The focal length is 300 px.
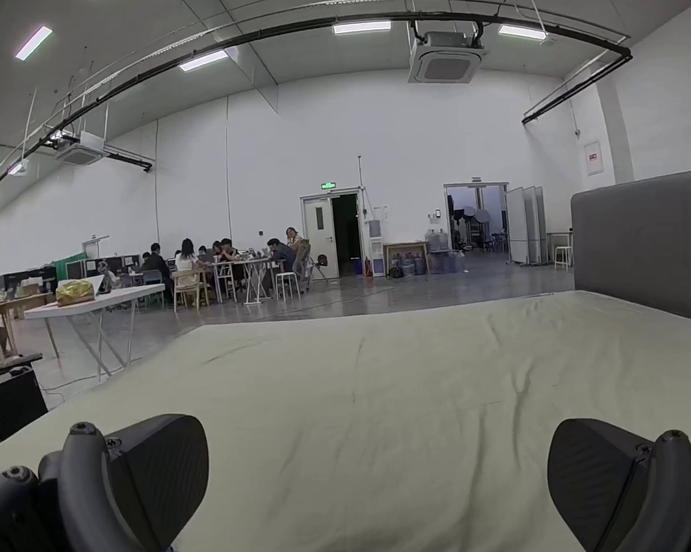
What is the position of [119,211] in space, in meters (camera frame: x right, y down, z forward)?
(-7.196, -1.995, 7.867)

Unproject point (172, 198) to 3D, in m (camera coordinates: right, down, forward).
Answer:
(-5.021, -2.173, 7.738)

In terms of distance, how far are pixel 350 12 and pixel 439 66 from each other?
7.939 ft

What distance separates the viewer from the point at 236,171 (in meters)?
7.540

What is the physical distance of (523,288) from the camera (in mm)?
4276

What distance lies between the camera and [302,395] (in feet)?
2.174

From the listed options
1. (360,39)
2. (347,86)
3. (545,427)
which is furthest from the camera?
(347,86)

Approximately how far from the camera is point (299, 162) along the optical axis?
7.398m

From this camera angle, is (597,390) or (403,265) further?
(403,265)

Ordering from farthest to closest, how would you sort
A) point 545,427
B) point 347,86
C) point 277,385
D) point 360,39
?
1. point 347,86
2. point 360,39
3. point 277,385
4. point 545,427

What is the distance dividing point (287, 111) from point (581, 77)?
26.404 ft

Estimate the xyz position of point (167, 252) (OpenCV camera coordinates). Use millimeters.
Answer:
(-5191, -670, 7903)

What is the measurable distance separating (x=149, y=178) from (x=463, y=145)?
29.492 ft

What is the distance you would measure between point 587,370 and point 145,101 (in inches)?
382.72

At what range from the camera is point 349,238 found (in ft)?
25.381

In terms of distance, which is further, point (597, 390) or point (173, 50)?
point (173, 50)

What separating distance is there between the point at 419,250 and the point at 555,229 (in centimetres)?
406.4

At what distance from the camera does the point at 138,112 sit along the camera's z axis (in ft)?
22.121

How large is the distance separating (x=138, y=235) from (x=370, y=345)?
31.333 feet

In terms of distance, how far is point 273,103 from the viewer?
694.3 cm

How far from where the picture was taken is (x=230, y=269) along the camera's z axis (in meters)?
5.377

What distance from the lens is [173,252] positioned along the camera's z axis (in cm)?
789.3

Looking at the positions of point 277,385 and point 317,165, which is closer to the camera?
point 277,385
